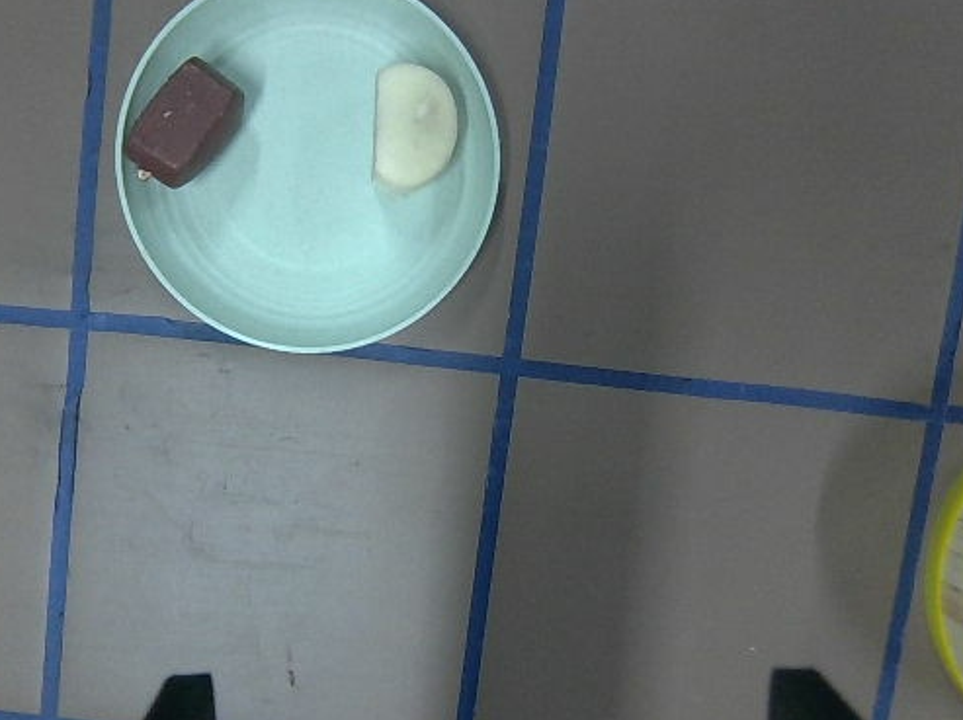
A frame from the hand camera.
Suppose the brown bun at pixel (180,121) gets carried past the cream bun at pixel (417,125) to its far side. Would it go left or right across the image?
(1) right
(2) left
(1)
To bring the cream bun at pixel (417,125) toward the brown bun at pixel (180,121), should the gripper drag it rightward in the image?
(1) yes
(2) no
(2)
